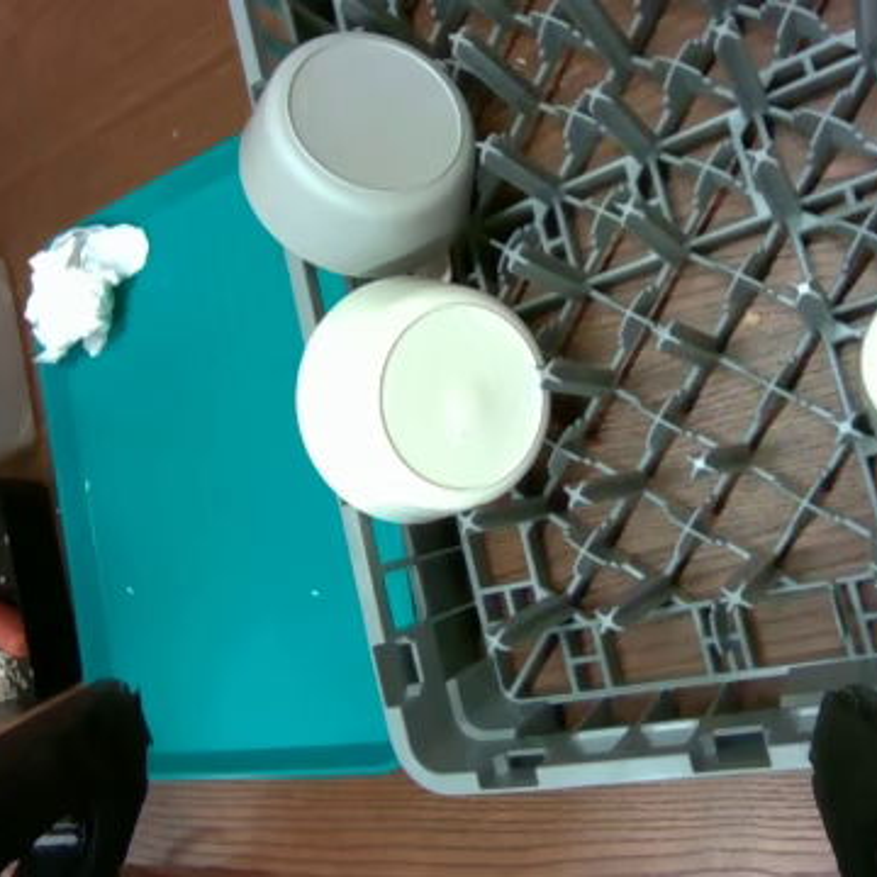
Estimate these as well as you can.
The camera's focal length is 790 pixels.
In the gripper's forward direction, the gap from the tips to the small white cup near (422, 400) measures 9.3 inches.
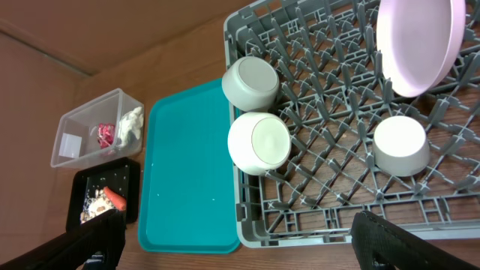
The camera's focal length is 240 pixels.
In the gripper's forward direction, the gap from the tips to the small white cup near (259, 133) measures 11.9 inches.
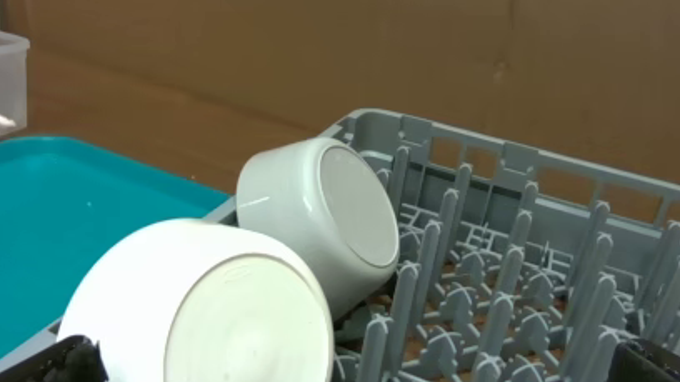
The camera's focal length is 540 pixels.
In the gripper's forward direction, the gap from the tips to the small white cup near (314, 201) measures 7.5 inches.
